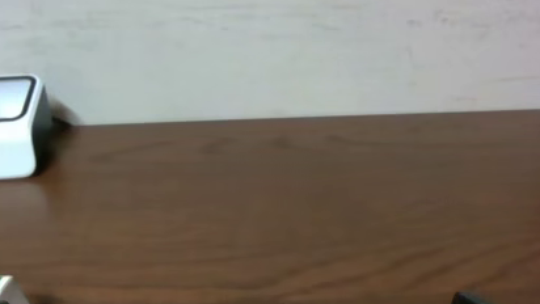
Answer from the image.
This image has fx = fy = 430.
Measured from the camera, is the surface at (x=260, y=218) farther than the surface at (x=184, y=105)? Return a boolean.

False

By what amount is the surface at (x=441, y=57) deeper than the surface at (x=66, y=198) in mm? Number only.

199

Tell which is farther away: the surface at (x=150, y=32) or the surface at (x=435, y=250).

surface at (x=150, y=32)

